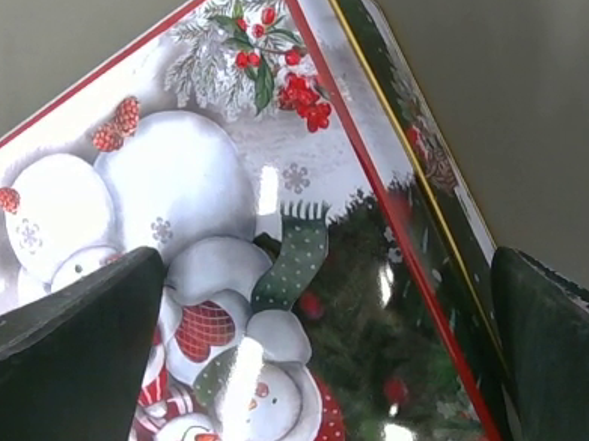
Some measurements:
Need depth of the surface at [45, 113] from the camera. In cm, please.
about 16.3 centimetres

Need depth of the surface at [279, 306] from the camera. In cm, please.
about 13.8 centimetres

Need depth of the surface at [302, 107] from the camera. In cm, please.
about 12.4 centimetres

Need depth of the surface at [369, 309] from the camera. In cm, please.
about 12.8 centimetres

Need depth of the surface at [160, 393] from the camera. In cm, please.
about 16.3 centimetres

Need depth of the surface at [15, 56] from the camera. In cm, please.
about 24.9 centimetres

